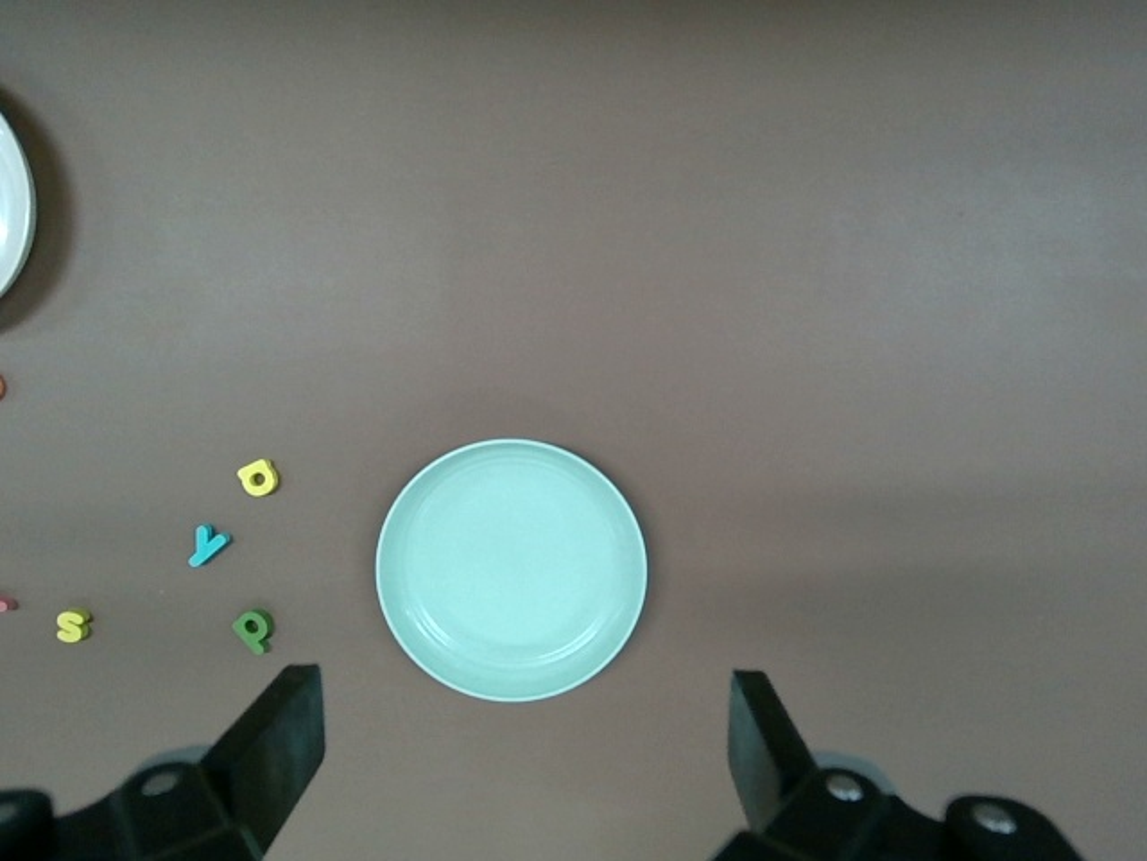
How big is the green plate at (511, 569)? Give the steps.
Real size ≈ 20.0 cm
Edges: (375, 571), (647, 571)
Apparent size = 647 - 375 = 272 px
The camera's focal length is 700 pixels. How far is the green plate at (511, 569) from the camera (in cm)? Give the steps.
Distance = focal length * real size / apparent size = 700 * 20.0 / 272 = 51.5 cm
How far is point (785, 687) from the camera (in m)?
0.543
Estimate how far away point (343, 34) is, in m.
0.490
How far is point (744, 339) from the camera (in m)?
0.513
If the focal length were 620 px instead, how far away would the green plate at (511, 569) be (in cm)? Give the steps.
Distance = focal length * real size / apparent size = 620 * 20.0 / 272 = 45.6 cm
